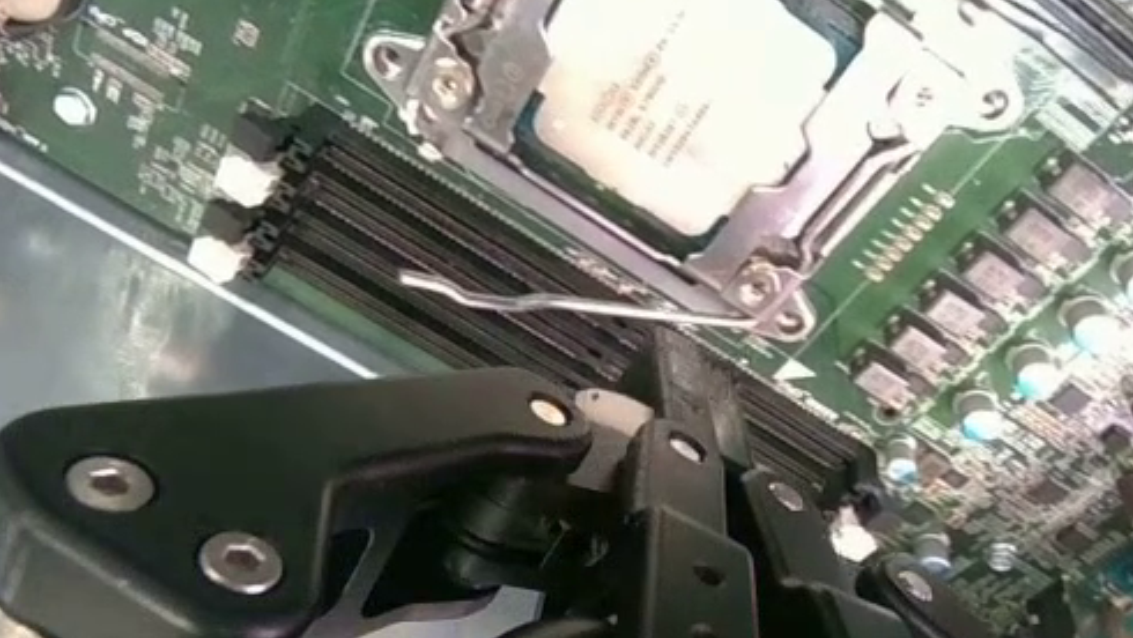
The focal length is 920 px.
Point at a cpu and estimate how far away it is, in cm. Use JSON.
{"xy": [676, 82], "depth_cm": 15.8}
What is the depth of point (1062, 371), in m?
0.191
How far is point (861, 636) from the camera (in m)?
0.097
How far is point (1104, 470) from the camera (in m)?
0.205
